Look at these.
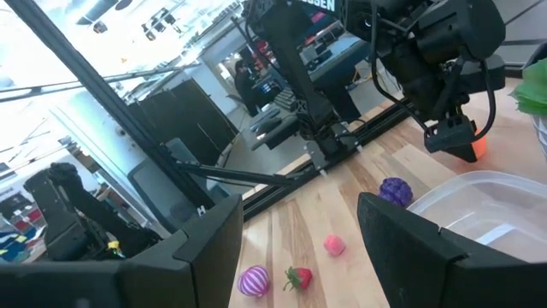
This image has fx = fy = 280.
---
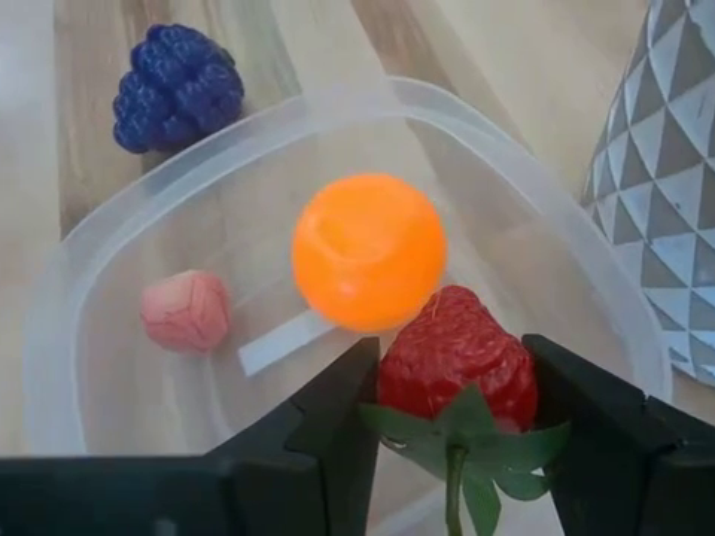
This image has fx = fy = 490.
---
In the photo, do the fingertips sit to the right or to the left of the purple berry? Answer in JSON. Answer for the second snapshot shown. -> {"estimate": "right"}
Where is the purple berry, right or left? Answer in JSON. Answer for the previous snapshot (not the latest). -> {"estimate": "right"}
